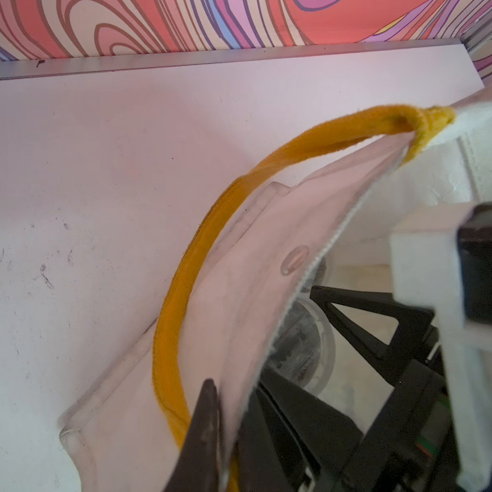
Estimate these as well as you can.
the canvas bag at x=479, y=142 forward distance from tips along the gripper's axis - 10.5cm
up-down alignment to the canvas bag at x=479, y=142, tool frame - 6.4cm up
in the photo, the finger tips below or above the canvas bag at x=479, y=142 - below
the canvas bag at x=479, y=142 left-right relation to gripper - right
